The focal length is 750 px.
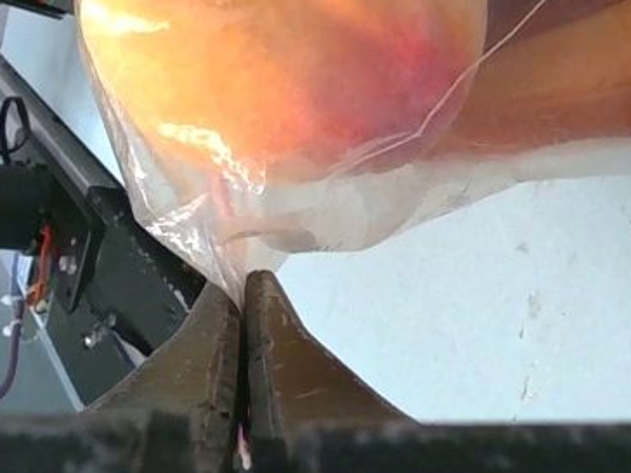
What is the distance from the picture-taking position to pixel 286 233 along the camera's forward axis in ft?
0.410

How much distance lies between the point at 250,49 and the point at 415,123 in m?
0.030

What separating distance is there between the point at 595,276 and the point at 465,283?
4.5 cm

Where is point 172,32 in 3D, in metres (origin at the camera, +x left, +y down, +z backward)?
(0.024, -0.034, -0.121)

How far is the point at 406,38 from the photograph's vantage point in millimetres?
119

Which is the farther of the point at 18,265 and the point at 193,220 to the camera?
the point at 18,265

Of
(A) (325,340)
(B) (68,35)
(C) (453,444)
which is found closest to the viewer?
(C) (453,444)

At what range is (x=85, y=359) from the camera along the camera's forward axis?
1.560 ft

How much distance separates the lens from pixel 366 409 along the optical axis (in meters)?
0.081

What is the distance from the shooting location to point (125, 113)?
127 millimetres

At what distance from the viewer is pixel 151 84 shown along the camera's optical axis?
4.82 inches

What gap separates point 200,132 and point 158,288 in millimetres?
300

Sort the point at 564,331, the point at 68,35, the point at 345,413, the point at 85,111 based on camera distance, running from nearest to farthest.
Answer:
the point at 345,413
the point at 564,331
the point at 85,111
the point at 68,35

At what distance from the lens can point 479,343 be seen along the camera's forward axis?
0.798 feet

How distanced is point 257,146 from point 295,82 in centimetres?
1.2

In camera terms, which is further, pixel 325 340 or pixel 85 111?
pixel 85 111

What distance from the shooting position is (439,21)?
121 millimetres

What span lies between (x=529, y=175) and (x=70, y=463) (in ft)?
0.659

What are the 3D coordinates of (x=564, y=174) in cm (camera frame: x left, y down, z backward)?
(-7.0, -1.8, -21.9)

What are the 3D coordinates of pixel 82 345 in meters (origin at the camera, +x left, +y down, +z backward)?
(0.151, 0.070, -0.474)

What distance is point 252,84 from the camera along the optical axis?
4.67 inches

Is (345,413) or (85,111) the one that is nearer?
(345,413)

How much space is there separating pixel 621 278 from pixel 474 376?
0.058 metres
